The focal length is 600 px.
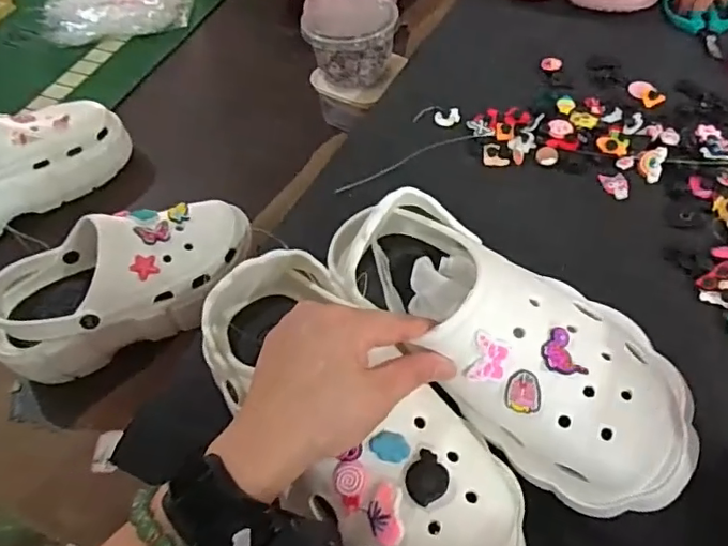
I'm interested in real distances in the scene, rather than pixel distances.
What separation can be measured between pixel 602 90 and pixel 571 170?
0.422 ft

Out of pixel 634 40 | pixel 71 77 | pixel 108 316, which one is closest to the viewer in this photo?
pixel 108 316

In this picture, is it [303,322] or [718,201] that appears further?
[718,201]

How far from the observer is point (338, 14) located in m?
0.72

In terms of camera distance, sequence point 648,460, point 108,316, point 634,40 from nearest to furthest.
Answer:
point 648,460
point 108,316
point 634,40

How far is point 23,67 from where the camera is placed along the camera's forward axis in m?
0.94

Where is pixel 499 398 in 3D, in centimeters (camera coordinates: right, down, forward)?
(8.1, 7.4, 35.0)

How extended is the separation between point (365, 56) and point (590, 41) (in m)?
0.27

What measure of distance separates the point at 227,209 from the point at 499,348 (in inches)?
14.19

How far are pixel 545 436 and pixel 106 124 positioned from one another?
63.3 cm

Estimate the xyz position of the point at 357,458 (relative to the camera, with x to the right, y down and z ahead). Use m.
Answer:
(-0.002, 0.104, 0.338)

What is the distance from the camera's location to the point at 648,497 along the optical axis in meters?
0.34

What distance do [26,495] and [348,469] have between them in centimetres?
36.0

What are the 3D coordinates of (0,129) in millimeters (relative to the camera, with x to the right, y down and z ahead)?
(-383, -153, 663)

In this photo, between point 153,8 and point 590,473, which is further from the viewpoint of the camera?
point 153,8

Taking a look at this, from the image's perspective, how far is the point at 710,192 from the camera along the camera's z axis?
521 millimetres

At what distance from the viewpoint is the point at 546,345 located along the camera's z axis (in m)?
0.35

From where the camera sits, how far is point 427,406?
0.36 m

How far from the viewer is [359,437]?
330 millimetres

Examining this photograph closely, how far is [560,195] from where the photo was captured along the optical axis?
54.8 cm

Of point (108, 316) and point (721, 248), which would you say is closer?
point (721, 248)

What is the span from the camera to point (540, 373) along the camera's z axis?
1.140ft

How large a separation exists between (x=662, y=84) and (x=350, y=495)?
545 millimetres
